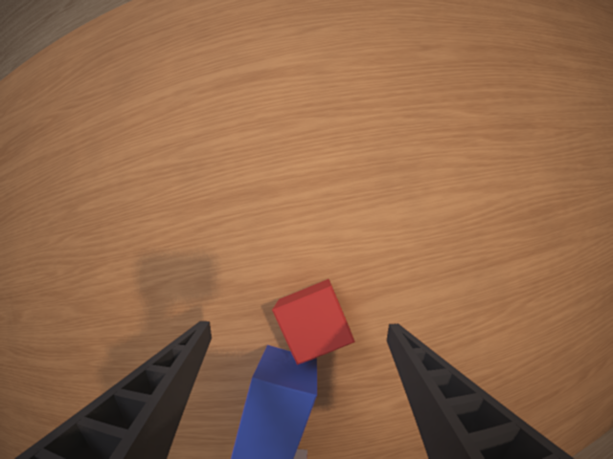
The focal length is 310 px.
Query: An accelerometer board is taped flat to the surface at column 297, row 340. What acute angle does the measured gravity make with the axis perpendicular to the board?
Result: 0 deg
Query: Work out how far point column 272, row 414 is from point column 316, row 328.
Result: 2.1 inches
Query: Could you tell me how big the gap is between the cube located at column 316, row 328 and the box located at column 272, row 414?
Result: 0.2 inches
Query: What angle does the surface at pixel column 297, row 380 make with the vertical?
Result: 0 deg
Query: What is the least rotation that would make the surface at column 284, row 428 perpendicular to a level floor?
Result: 90 deg
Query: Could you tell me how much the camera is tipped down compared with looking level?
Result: 87 deg
